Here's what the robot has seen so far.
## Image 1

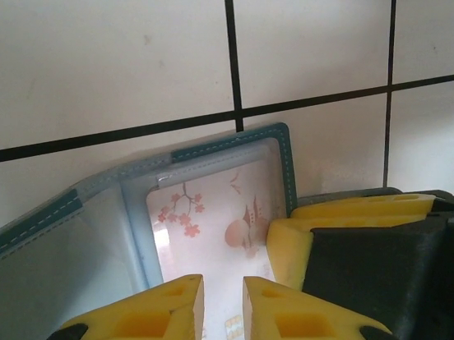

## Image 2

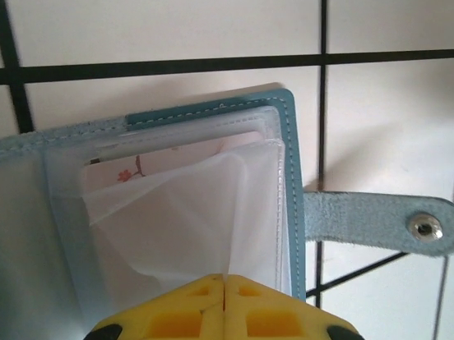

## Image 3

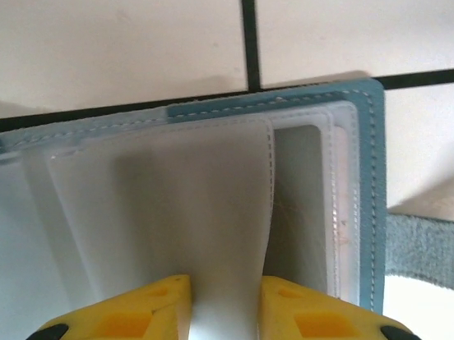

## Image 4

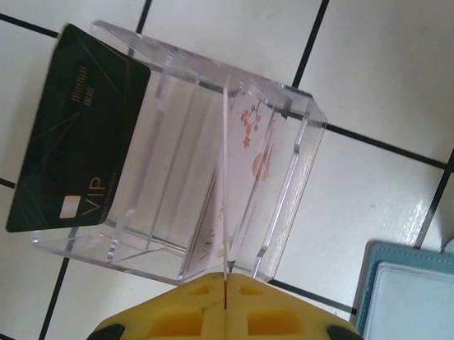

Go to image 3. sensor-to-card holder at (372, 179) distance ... 3.7 inches.
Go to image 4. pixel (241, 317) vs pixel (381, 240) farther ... Pixel (381, 240).
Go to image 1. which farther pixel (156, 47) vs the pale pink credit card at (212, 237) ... The pale pink credit card at (212, 237).
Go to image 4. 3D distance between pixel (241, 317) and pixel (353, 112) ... 6.2 inches.
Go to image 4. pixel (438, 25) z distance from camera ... 7.4 inches.
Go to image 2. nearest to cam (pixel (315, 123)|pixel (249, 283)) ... Pixel (249, 283).
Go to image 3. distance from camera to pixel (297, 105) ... 3.4 inches.
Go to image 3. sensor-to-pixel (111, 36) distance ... 3.2 inches.
